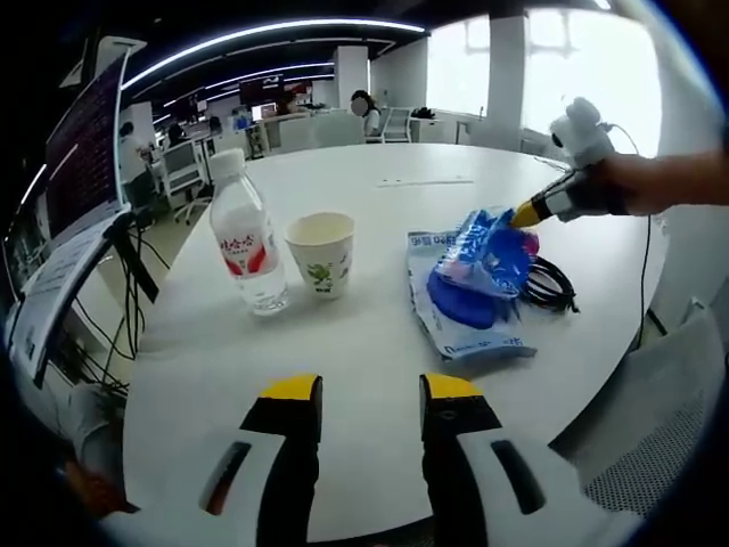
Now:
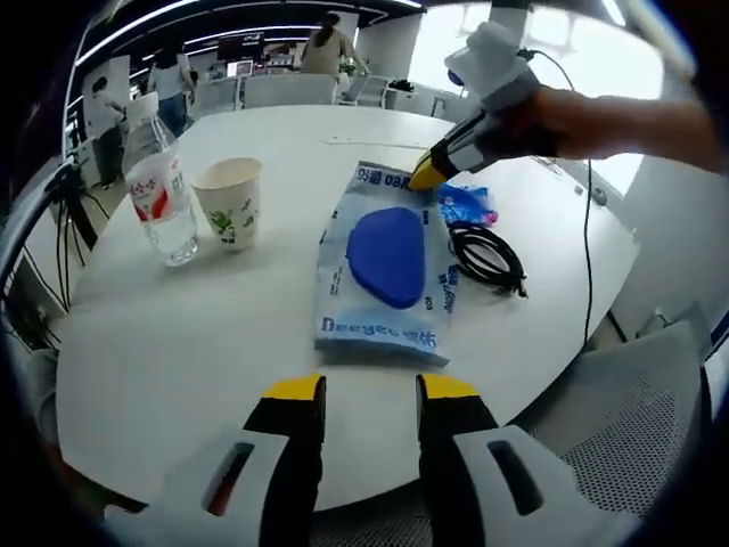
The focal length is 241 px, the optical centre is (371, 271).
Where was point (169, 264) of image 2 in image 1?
[257, 313]
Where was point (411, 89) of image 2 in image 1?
[433, 116]
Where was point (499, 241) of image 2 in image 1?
[550, 265]
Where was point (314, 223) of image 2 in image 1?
[396, 269]
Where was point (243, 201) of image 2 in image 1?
[341, 255]
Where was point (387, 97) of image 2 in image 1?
[412, 127]
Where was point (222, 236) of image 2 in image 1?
[317, 286]
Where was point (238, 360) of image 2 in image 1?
[355, 396]
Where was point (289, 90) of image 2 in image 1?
[324, 132]
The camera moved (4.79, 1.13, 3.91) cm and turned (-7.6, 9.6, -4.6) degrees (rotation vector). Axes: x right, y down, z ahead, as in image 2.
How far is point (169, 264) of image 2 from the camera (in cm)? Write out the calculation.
Match in image 1: (257, 313)
Lens distortion: too large to triangulate
Depth ≈ 19.1 cm
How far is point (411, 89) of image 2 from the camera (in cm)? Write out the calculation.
Match in image 1: (433, 116)
Lens distortion: too large to triangulate
Depth ≈ 270.2 cm
